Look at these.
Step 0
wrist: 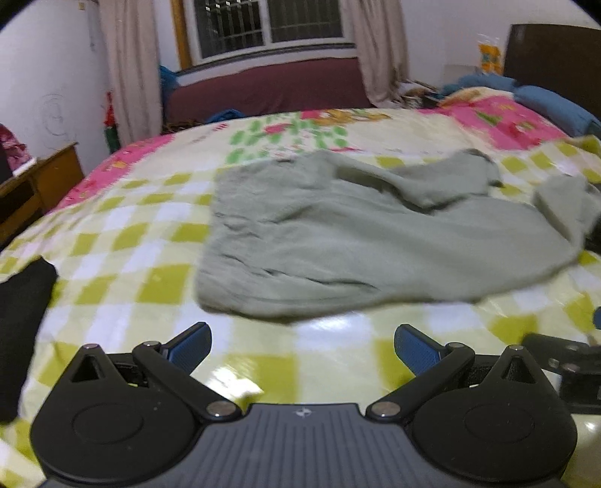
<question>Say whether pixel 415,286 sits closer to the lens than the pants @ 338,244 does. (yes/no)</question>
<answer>Yes.</answer>
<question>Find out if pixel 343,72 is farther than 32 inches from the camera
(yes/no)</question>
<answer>Yes.</answer>
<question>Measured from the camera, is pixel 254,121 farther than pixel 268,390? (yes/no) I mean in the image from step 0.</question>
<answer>Yes.</answer>
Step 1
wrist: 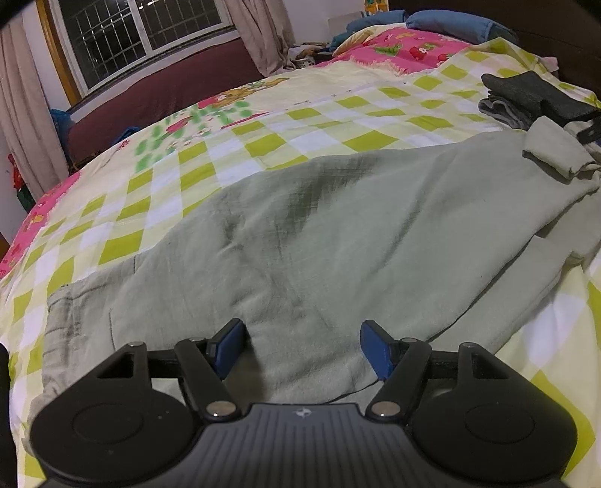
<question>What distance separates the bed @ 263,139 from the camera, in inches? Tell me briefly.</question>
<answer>Approximately 16 inches.</answer>
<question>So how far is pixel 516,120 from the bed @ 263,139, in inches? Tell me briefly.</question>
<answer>17 inches</answer>
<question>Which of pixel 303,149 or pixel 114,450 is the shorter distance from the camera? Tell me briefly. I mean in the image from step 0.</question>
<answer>Pixel 114,450 is in front.</answer>
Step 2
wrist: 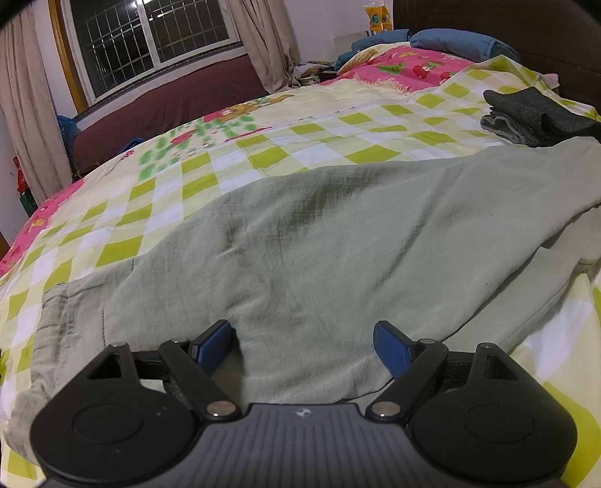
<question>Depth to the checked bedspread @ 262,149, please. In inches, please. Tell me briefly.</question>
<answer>The camera is 17 inches from the checked bedspread @ 262,149.</answer>
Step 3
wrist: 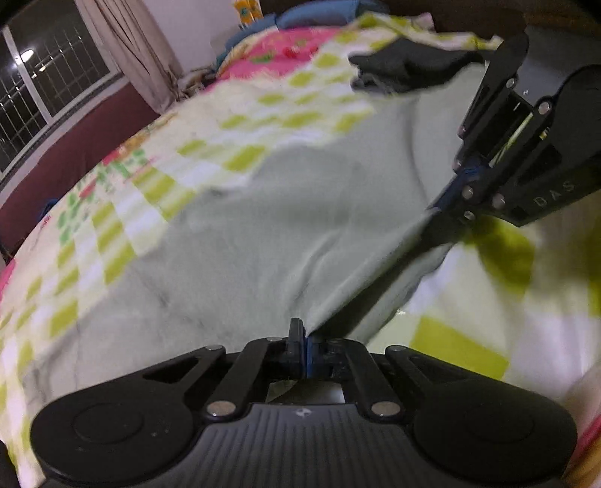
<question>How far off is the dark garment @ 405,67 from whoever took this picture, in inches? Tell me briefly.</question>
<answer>Roughly 13 inches from the viewpoint.</answer>
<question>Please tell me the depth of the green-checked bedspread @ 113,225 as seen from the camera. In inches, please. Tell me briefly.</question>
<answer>I'd estimate 15 inches.</answer>
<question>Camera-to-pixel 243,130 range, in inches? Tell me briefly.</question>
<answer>Approximately 19 inches.</answer>
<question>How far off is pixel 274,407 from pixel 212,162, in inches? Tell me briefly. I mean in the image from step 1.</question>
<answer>The distance is about 16 inches.</answer>
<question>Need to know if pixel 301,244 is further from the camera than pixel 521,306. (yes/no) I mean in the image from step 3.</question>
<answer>Yes.</answer>
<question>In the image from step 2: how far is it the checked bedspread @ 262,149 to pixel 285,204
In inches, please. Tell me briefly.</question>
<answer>They're about 11 inches apart.</answer>
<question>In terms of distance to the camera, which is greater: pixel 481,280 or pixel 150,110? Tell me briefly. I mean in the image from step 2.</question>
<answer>It's pixel 150,110.</answer>
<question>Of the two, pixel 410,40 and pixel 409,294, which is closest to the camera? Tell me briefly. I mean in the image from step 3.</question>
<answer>Pixel 409,294 is closer to the camera.</answer>
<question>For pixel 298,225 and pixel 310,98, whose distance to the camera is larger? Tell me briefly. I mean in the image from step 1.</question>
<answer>Pixel 310,98 is more distant.</answer>
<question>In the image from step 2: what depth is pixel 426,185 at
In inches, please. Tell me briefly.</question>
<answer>Around 9 inches.</answer>
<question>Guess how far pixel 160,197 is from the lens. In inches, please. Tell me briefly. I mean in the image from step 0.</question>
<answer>About 18 inches.</answer>
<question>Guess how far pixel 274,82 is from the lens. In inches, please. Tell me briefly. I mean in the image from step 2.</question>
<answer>Estimated at 70 inches.</answer>
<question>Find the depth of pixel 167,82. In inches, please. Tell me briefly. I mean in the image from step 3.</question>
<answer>Estimated at 64 inches.</answer>
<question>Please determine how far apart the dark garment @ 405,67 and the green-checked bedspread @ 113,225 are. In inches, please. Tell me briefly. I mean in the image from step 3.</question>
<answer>Straight line: 21 inches.</answer>
